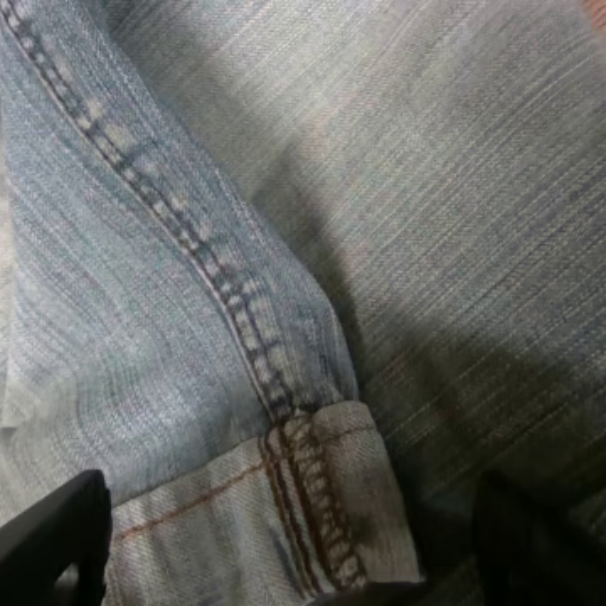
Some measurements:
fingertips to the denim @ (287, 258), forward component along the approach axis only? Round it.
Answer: 3 centimeters
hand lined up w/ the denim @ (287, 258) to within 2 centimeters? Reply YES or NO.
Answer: NO
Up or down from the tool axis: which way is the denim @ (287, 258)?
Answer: up
